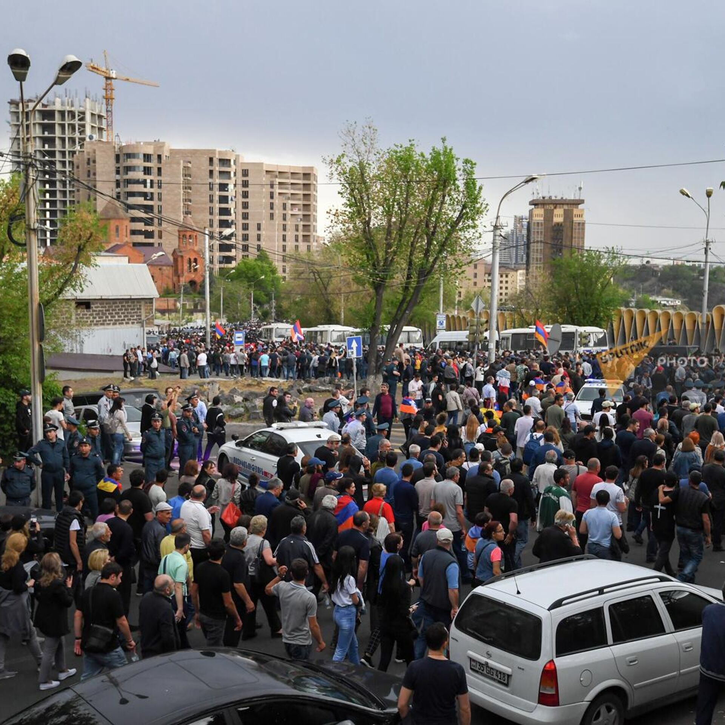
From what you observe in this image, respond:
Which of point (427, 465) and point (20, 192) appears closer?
point (427, 465)

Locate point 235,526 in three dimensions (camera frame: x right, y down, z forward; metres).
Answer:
(-1.52, 1.95, 10.10)

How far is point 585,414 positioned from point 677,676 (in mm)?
14496

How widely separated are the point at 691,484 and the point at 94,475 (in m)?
8.42

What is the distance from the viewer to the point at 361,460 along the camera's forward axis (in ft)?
43.0

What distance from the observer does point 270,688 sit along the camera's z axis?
16.9 feet

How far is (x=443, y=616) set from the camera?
830 cm

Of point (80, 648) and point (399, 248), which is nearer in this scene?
point (80, 648)

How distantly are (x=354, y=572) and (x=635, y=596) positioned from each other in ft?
8.61

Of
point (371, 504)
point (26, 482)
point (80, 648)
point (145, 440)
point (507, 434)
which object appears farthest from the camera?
point (507, 434)

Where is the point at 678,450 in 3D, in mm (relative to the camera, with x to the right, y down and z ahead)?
(5039, 1405, 13484)

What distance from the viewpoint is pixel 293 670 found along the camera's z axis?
569 centimetres

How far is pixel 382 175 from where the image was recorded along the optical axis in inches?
1351

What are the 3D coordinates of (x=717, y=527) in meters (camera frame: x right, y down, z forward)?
(5.27, 2.46, 12.58)

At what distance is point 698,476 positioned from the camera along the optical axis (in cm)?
1071

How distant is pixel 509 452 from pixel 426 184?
2313cm

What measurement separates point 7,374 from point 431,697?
1525cm

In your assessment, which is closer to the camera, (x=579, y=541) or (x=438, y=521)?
(x=438, y=521)

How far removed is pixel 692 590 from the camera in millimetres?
7879

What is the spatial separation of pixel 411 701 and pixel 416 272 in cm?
2974

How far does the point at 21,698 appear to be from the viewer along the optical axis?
7.98m

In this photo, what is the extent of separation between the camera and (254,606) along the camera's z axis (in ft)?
29.4

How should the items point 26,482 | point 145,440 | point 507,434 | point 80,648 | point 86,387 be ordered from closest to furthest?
point 80,648, point 26,482, point 145,440, point 507,434, point 86,387
